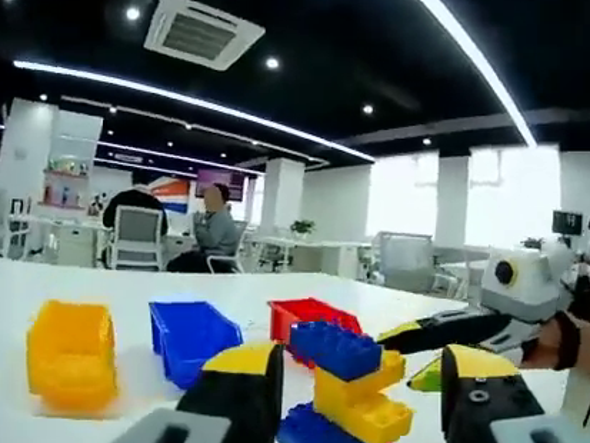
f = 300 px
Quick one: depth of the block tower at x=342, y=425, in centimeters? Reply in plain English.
The block tower at x=342, y=425 has a depth from the camera of 16.6 centimeters.
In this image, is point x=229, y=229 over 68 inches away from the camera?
yes
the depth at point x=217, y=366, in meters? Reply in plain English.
The z-distance from the camera to point x=217, y=366 is 0.091 meters.
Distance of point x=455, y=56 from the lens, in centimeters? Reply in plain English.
In this image, the depth of point x=455, y=56 is roughly 238.6 centimeters.
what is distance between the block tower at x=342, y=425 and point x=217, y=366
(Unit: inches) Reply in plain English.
The vector from the block tower at x=342, y=425 to point x=217, y=366 has a length of 5.0 inches.
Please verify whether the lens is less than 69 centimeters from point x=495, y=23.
no
